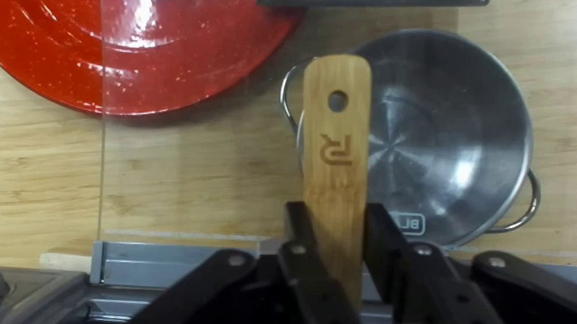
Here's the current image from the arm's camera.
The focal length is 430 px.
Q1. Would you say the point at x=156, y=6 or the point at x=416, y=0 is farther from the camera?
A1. The point at x=156, y=6

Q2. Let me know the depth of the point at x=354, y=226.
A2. 0.163 m

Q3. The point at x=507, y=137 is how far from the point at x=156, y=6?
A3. 0.229 m

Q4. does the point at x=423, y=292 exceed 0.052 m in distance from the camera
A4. Yep

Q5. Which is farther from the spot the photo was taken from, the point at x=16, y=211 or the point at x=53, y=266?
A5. The point at x=16, y=211

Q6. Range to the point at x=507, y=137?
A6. 0.244 m

